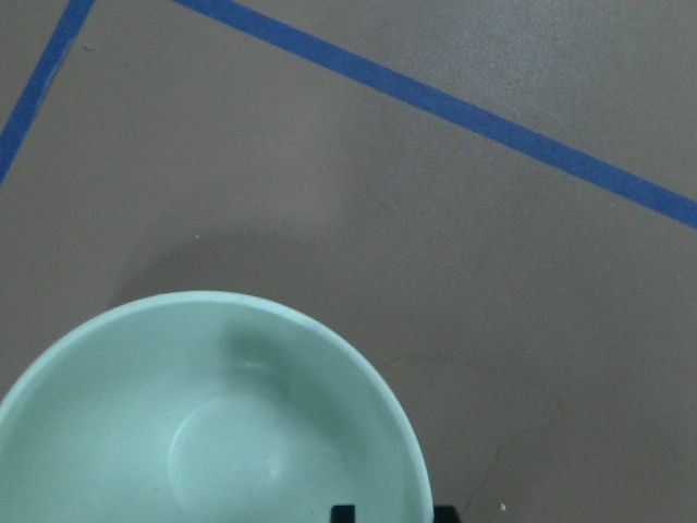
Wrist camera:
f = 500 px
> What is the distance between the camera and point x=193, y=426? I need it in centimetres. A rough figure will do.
about 20 centimetres
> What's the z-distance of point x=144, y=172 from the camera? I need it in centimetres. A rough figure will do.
about 21 centimetres
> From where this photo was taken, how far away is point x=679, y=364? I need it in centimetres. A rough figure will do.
about 20 centimetres
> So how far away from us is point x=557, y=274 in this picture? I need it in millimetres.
about 205 millimetres
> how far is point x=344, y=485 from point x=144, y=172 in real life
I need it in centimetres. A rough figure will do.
about 15 centimetres
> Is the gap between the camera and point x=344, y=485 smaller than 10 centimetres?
no
